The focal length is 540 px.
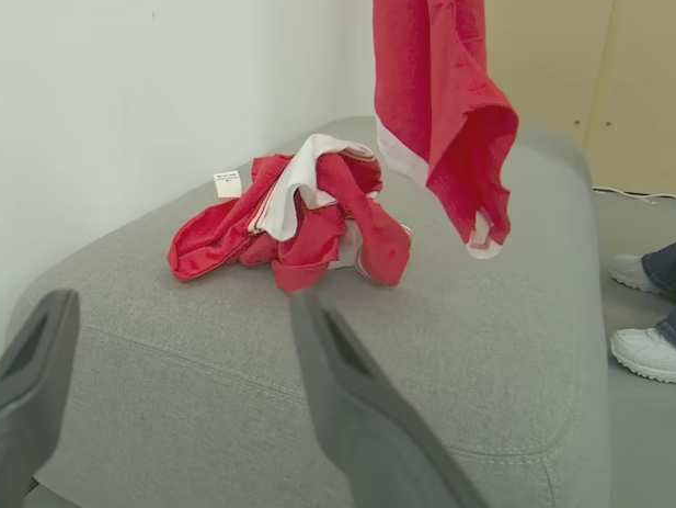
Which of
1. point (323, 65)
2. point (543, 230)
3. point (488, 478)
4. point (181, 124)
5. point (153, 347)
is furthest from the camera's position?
point (323, 65)

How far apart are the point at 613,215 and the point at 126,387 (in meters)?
1.506

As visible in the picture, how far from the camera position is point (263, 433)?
1.282 feet

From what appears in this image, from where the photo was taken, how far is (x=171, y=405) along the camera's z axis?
1.360 feet

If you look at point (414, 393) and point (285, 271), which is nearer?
point (414, 393)

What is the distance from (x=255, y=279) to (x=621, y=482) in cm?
56.8

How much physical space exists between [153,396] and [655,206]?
1631mm

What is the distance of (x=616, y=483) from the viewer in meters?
0.759

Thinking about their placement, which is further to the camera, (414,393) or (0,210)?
(0,210)

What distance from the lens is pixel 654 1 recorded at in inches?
62.77

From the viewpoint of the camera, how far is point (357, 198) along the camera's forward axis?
0.449 m

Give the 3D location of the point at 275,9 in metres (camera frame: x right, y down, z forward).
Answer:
(-0.109, -0.456, 0.976)

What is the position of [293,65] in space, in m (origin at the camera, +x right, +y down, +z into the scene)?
(-0.087, -0.386, 1.088)

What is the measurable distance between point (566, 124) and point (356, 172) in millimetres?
1476

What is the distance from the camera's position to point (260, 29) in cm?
93.9

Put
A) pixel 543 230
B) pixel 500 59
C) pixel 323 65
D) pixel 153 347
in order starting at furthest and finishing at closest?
pixel 500 59
pixel 323 65
pixel 543 230
pixel 153 347

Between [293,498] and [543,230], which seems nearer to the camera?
[293,498]

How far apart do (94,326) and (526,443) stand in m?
0.344

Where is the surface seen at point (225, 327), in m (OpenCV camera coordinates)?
(-0.090, 0.061, 0.432)

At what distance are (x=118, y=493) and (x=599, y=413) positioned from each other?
0.399 metres

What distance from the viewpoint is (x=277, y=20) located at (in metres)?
0.994

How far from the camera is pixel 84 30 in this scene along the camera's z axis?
1.832 ft

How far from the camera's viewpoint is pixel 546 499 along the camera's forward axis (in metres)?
0.363
